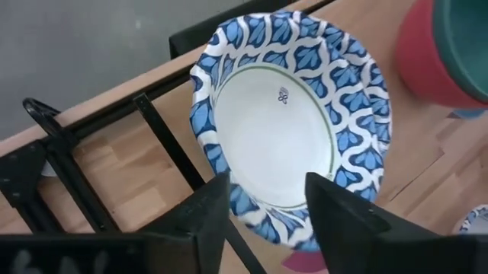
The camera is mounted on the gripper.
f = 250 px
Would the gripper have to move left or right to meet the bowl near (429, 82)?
The bowl near (429, 82)? right.
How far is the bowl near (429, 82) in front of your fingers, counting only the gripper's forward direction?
The bowl near (429, 82): 15.2 centimeters.
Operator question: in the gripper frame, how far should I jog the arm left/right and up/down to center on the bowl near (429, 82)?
It's 17.2 centimeters right and 2.6 centimeters up.
